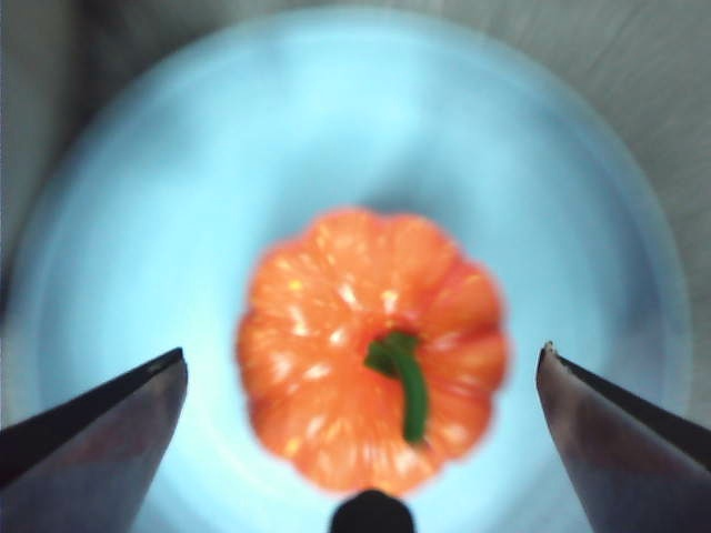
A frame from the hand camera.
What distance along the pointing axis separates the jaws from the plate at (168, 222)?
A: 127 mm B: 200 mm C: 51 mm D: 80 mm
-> C
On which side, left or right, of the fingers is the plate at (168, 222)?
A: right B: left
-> B
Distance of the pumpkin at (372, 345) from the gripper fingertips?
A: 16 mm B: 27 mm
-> A
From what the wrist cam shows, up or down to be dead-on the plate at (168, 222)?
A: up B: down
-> A
